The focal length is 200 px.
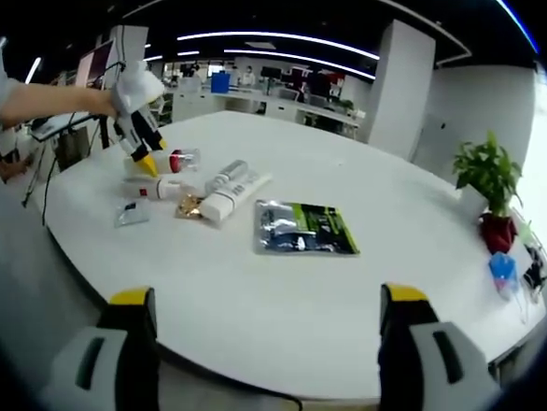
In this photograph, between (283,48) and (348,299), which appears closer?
(348,299)

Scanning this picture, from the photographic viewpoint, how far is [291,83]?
4.103 metres

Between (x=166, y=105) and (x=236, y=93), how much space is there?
127.2 cm

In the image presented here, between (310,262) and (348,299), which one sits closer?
(348,299)

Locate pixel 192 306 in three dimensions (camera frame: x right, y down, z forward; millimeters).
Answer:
(-80, 103, 167)

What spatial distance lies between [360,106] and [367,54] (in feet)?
4.844

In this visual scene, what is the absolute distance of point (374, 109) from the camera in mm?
2160

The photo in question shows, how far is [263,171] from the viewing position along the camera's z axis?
1.465ft

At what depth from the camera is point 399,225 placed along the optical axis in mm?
357

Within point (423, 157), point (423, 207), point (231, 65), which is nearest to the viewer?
point (423, 207)

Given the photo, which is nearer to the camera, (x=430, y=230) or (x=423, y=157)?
(x=430, y=230)

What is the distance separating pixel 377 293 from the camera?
0.213 m

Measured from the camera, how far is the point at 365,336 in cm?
16.2

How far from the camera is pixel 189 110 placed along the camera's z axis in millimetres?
2478

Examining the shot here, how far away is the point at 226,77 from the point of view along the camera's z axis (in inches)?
95.37

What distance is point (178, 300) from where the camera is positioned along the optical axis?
168 mm

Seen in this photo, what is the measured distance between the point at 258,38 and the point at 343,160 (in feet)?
16.713

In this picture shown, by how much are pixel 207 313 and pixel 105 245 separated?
17.3 cm

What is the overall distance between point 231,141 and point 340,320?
0.573 metres

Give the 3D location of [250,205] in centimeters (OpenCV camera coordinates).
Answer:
(-3.8, 0.1, 32.7)

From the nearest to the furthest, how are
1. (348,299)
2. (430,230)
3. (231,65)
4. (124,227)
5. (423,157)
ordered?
(348,299)
(124,227)
(430,230)
(423,157)
(231,65)

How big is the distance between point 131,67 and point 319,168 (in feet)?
1.621

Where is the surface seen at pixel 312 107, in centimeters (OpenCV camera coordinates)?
(57.7, -142.6, 258.8)
